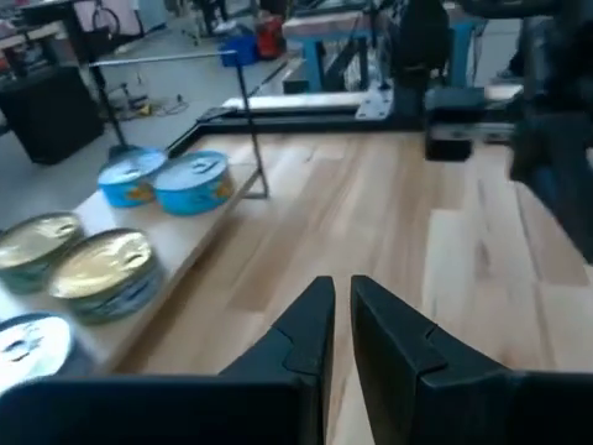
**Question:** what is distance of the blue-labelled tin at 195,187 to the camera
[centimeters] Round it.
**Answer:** Approximately 41 cm

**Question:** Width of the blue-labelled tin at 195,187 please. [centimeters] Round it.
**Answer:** Approximately 8 cm

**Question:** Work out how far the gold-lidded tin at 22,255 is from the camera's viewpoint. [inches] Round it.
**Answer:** Approximately 14 in

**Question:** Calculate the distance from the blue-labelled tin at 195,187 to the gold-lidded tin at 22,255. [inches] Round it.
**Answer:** Approximately 6 in

